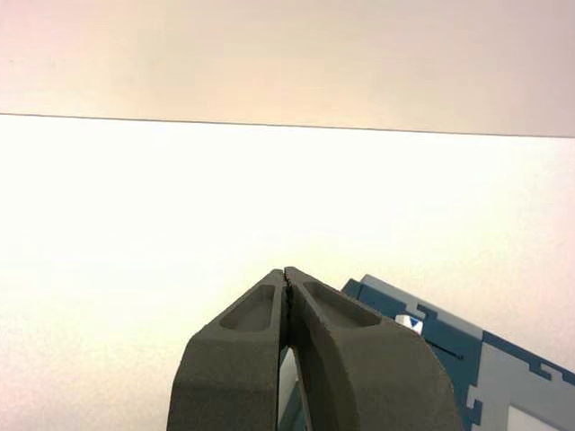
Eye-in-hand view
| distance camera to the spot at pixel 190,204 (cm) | 42 |
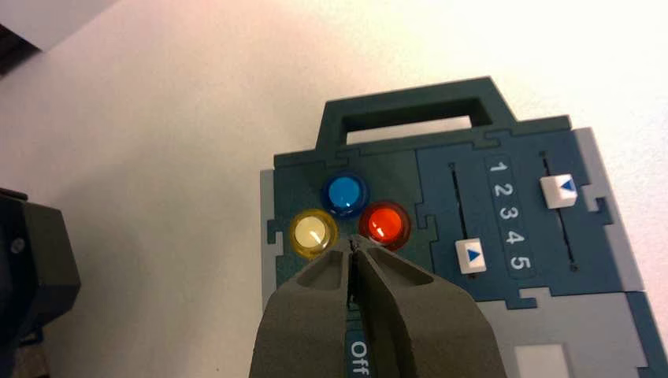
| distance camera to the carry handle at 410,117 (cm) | 24 |
